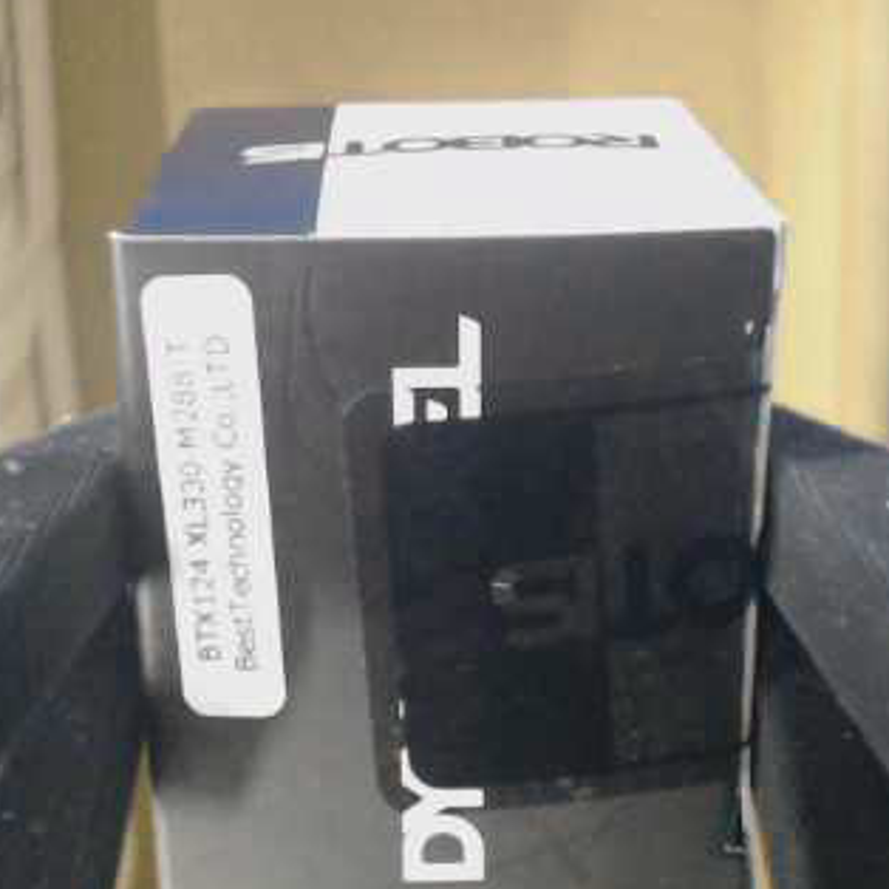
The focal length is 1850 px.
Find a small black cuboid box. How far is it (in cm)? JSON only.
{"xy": [448, 349], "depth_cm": 12.6}
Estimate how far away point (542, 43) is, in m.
0.279
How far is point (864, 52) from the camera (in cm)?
21.6
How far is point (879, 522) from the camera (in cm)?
11.4
